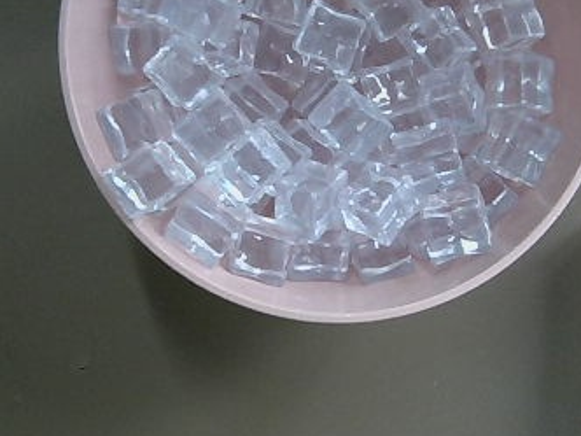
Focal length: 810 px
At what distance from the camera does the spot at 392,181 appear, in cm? It's about 32.2 centimeters away.
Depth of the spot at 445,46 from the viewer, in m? 0.338 meters from the camera.
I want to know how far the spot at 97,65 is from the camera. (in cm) 31.1 centimeters.
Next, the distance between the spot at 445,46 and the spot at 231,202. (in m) ~0.113 meters
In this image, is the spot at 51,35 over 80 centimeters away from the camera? nope
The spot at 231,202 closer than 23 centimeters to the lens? nope
